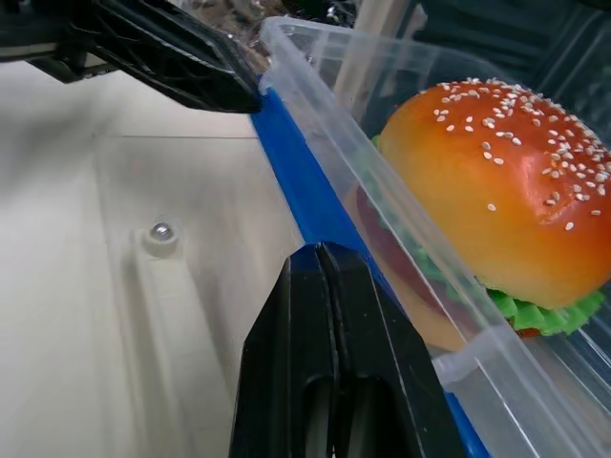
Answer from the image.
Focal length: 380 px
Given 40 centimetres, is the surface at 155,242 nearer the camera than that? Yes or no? yes
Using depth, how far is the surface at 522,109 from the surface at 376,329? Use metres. ~0.115 metres
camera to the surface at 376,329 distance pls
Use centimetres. ~6.4 centimetres
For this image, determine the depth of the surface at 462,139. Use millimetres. ~126 millimetres
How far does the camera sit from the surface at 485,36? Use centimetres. ~25.5 centimetres
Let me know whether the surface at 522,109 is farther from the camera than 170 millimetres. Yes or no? no
